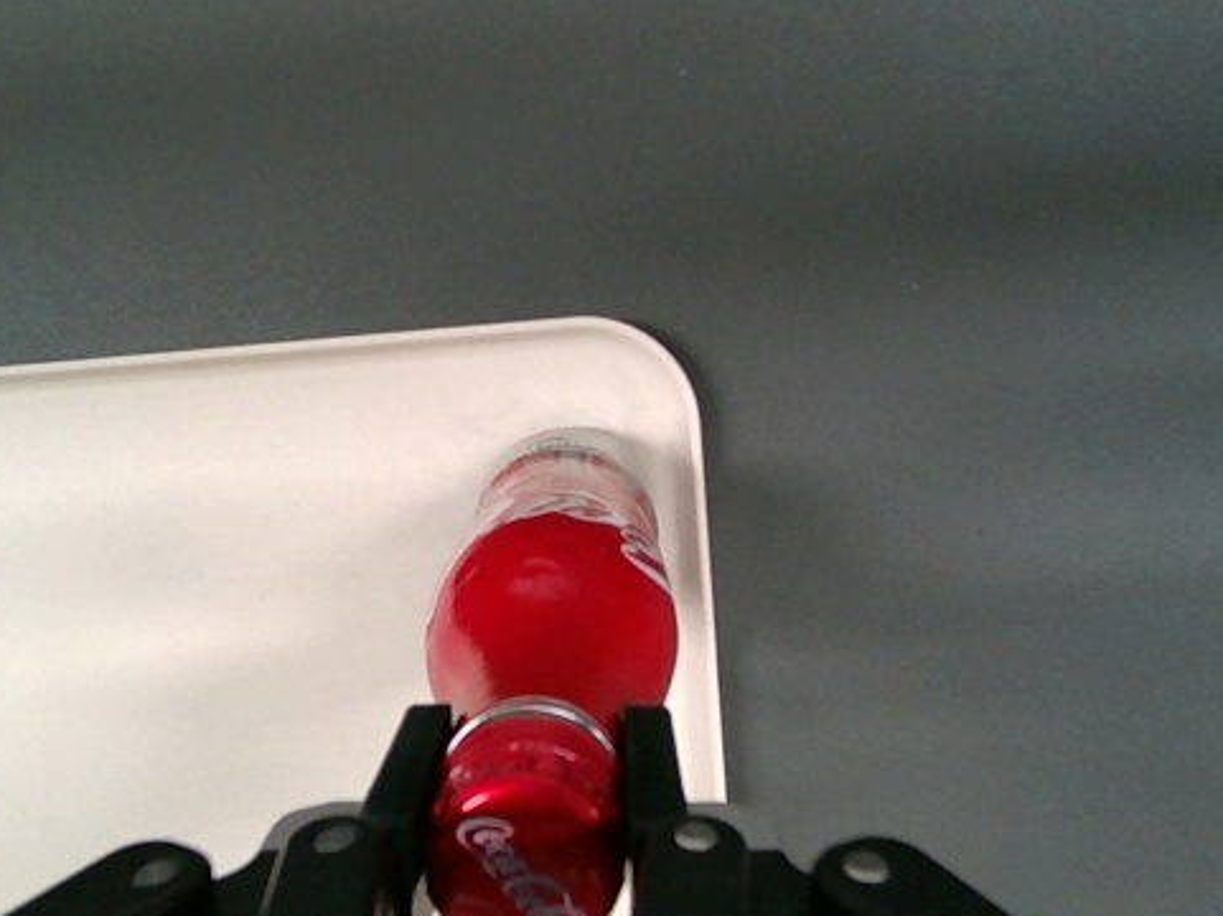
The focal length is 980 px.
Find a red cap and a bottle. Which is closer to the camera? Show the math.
Red cap: pixel (527, 856), depth: about 11.8 cm
Bottle: pixel (555, 614), depth: about 16.9 cm
Compare the depths: 11.8 < 16.9
Answer: red cap
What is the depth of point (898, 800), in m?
0.313
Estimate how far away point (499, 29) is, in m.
0.297
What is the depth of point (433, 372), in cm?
30.5
